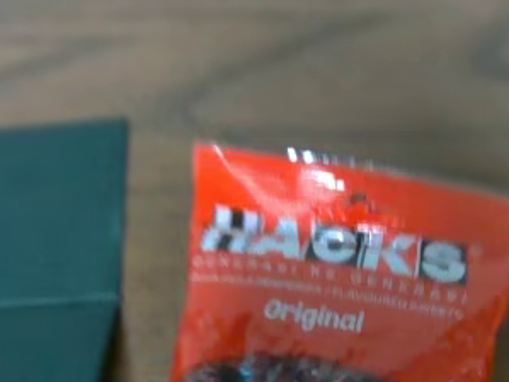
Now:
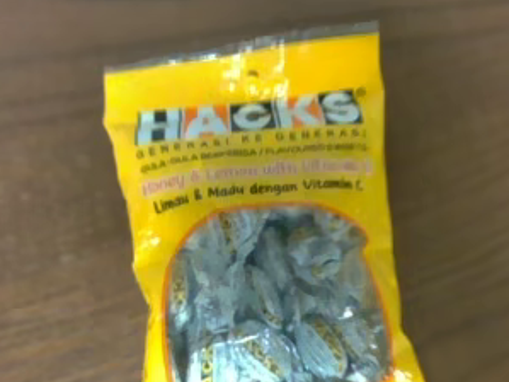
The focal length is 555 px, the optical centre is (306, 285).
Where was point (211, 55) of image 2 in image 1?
out of view
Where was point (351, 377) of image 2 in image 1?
out of view
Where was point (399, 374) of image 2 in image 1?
out of view
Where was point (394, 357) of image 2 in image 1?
out of view
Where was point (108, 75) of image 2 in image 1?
out of view
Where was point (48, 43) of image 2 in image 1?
[457, 118]
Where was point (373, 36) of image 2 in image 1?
out of view
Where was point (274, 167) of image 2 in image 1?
out of view
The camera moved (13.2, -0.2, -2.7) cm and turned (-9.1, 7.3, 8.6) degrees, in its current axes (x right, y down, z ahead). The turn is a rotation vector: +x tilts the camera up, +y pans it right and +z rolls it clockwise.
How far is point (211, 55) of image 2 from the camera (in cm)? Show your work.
Match in image 1: out of view, so can't triangulate
Depth ≈ 22.7 cm
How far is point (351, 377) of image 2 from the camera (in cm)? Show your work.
Match in image 1: out of view, so can't triangulate
Depth ≈ 19.3 cm
